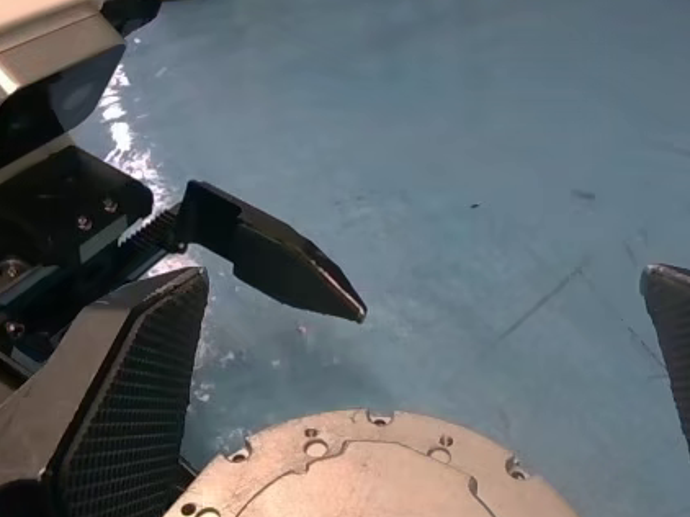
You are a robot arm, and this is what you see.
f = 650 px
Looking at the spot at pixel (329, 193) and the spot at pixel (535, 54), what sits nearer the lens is the spot at pixel (329, 193).
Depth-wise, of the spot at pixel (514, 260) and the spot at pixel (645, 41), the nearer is the spot at pixel (514, 260).
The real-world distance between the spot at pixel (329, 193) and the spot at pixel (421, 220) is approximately 0.054 m.
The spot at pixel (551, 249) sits 0.266 m from the camera.
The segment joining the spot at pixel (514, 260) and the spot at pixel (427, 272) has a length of 0.036 m.
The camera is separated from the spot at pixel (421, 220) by 0.295 m.
